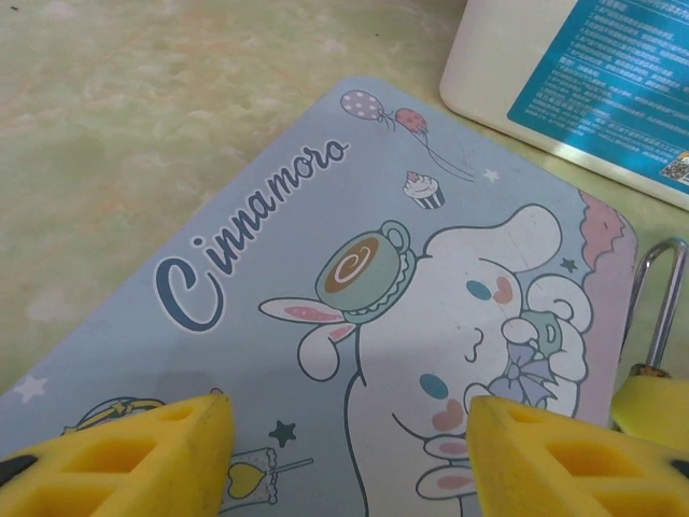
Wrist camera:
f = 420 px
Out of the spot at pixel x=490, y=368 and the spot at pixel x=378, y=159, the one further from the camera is the spot at pixel x=378, y=159.
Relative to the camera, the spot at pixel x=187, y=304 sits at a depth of 11 cm.
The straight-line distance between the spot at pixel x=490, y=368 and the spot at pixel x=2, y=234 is 21 cm.
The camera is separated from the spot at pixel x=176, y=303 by 11 cm.
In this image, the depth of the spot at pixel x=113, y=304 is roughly 11 cm.
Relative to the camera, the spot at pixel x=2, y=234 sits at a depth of 19 cm.
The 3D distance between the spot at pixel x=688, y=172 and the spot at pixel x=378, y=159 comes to 22 cm.
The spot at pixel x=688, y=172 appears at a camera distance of 25 cm.
